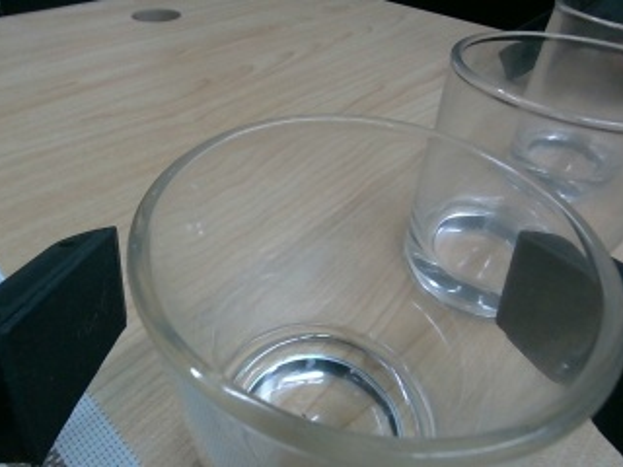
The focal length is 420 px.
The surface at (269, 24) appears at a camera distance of 410 millimeters.
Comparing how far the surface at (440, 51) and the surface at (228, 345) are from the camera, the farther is the surface at (440, 51).
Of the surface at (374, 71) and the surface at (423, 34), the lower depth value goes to the surface at (374, 71).
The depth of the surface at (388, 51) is 373 millimeters.
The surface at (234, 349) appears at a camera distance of 127 millimeters.
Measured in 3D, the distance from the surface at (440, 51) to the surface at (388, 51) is 48 millimeters.
